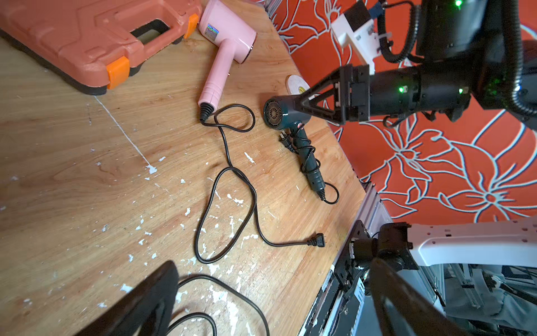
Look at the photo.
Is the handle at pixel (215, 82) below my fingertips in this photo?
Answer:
no
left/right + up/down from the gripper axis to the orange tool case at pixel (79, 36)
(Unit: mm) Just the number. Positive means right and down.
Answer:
[-266, -116]
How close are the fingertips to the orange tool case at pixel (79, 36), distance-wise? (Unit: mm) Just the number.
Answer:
378
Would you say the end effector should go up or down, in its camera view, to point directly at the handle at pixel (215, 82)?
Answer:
up
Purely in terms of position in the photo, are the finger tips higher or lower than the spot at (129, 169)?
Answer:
lower
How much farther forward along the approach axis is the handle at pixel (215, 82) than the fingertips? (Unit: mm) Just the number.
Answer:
338
